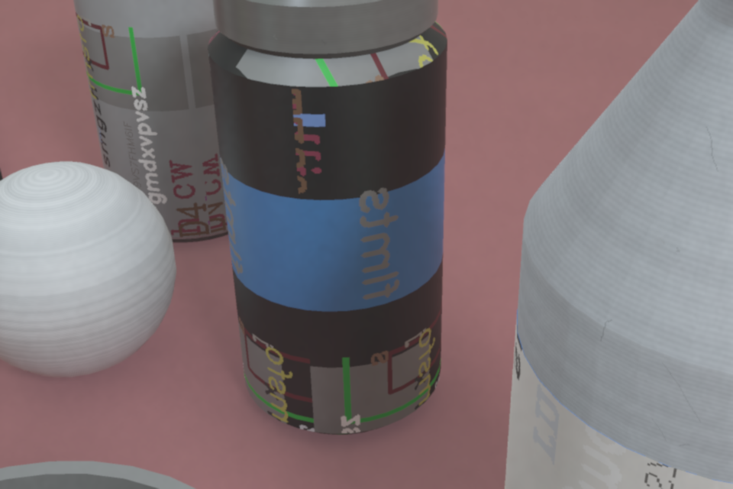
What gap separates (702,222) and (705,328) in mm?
13

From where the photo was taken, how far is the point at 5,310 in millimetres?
283

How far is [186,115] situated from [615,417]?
251 mm

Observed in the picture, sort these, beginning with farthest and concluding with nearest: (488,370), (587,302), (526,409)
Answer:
(488,370)
(526,409)
(587,302)

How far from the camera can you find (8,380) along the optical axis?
0.320 m

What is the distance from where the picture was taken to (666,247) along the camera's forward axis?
0.420 ft

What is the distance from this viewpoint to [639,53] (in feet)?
1.789

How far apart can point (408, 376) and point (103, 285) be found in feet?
0.297

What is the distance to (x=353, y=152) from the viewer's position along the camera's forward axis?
0.240m

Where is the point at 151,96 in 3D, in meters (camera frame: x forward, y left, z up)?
(0.353, 0.076, 0.052)

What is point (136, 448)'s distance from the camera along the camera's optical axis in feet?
0.958

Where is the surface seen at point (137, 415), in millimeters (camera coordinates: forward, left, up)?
(304, 69, -52)

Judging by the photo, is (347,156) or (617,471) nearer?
(617,471)

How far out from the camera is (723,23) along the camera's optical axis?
0.127 meters

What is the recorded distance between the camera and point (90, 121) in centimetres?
48.6

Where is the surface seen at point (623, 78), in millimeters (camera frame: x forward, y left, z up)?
(517, -132, 86)

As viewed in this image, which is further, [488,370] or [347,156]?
[488,370]

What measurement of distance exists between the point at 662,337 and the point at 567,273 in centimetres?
1.7

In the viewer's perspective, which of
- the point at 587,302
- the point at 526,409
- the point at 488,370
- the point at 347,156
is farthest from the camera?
the point at 488,370

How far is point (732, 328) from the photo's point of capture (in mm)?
123

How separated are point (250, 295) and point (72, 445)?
0.239ft

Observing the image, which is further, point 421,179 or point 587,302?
point 421,179

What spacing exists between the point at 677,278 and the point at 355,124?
0.122 m
